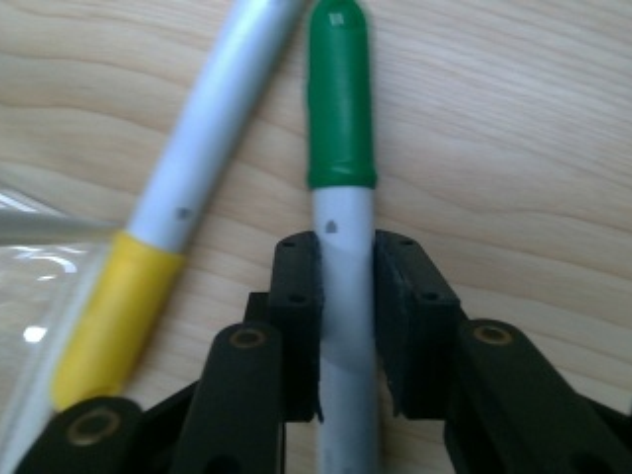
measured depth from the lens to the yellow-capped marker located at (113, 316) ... 10.4 centimetres
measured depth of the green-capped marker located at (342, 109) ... 8.5 centimetres
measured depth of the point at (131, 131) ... 11.9 centimetres
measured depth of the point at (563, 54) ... 11.1 centimetres
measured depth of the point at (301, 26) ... 11.6 centimetres
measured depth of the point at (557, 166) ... 11.0 centimetres
